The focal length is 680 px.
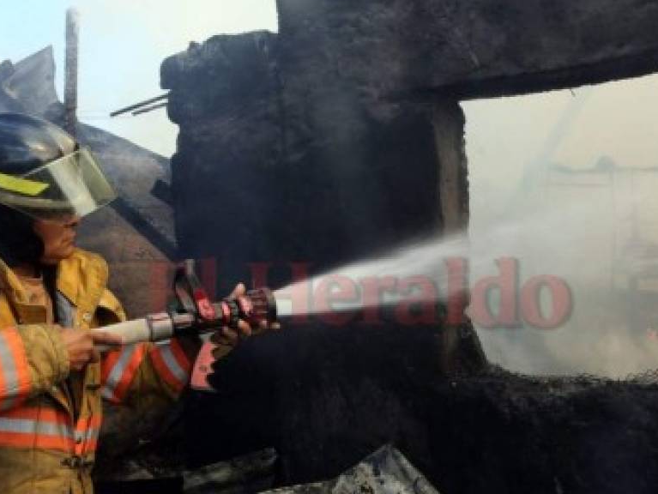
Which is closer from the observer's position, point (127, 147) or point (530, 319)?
point (530, 319)

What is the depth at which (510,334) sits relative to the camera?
13.6 m

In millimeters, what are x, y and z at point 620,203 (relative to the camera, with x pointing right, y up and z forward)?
(6783, 1003, 15573)

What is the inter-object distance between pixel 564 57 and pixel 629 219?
1337 cm

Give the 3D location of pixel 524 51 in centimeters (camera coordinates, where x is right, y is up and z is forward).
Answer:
(103, 103, 359)

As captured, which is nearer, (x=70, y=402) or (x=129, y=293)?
(x=70, y=402)

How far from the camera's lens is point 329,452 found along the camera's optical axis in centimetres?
440

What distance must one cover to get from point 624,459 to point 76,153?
2896 mm

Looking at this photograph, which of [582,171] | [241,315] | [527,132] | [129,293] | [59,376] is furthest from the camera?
[527,132]

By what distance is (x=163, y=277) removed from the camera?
9601 millimetres

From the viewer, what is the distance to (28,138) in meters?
2.54

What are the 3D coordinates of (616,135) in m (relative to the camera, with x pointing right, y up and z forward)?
(7.36, 2.86, 17.26)

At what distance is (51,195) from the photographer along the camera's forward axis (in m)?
2.49

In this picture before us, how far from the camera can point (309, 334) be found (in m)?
4.50

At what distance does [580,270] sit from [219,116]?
12.8m

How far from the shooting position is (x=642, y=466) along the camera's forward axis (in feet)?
10.6

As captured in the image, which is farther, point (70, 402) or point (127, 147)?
point (127, 147)

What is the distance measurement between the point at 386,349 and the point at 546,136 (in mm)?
15880

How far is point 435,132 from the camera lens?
13.0ft

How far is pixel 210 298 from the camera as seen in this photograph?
507cm

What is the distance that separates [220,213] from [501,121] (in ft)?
51.9

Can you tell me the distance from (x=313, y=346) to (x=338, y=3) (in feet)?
7.15

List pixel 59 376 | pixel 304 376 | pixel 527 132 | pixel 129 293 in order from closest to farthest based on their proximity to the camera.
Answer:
1. pixel 59 376
2. pixel 304 376
3. pixel 129 293
4. pixel 527 132
